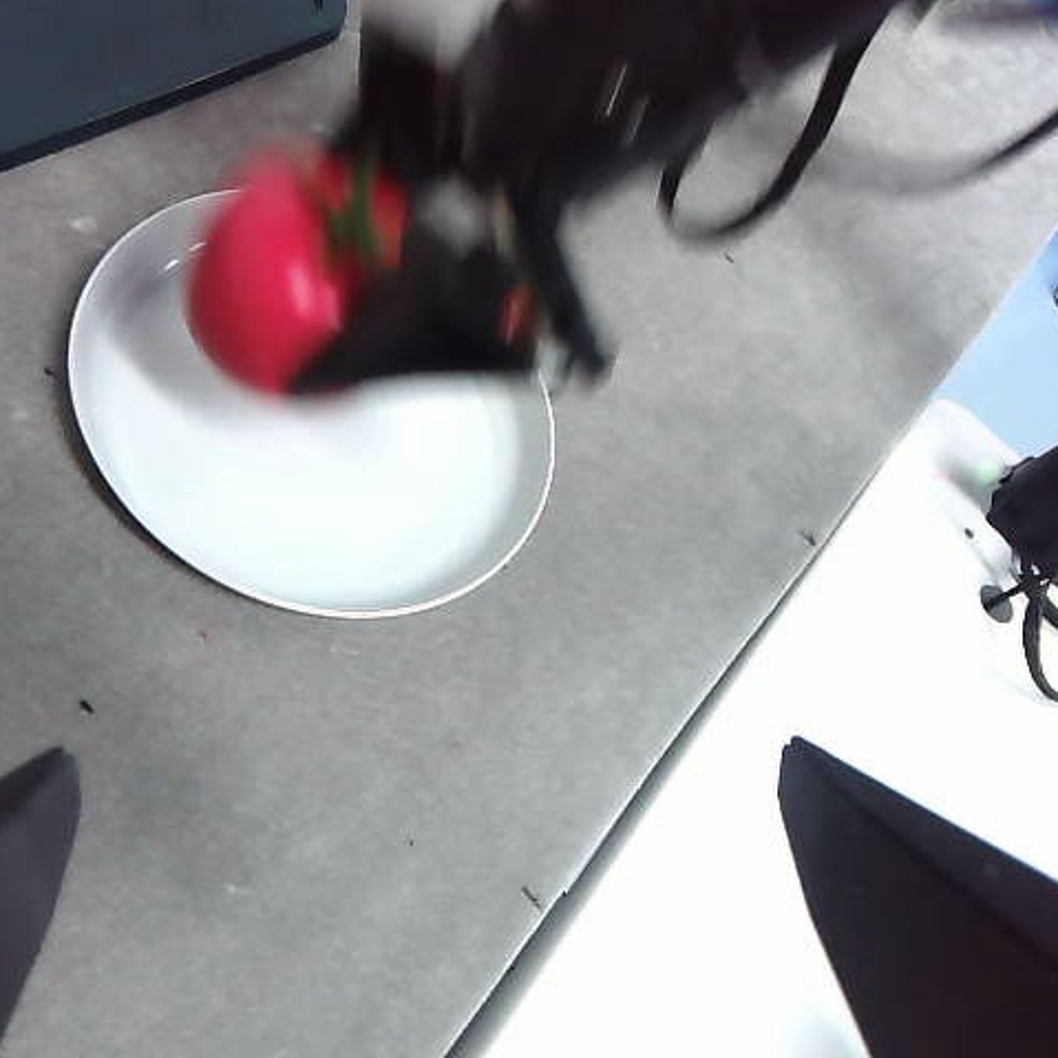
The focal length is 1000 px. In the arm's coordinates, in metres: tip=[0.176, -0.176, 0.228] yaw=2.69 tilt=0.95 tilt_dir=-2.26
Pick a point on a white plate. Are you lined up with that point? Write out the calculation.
White plate: pixel (374, 500)
Where the gripper would land if lowered straight down: (216, 990)
Gap right in the picture ≈ 0.039 m
Gap up in the picture ≈ 0.169 m
Picture right, in the arm's axes = (cos(yaw), sin(yaw)) = (cos(2.69), sin(2.69)) = (-0.900, 0.436)
Picture up, in the arm's axes = (-sin(yaw), cos(yaw)) = (-0.436, -0.900)
Move = gap right * picture right + gap up * picture up = 0.039 * (-0.900, 0.436) + 0.169 * (-0.436, -0.900) = (-0.109, -0.135) m
Target = tip + move = (0.176, -0.176) + (-0.109, -0.135) = (0.067, -0.311) m
Distance to move = sqrt((-0.109)^2 + (-0.135)^2) = 0.174 m
Lined up (within 0.02 m)? 0.174 >= 0.02, so no
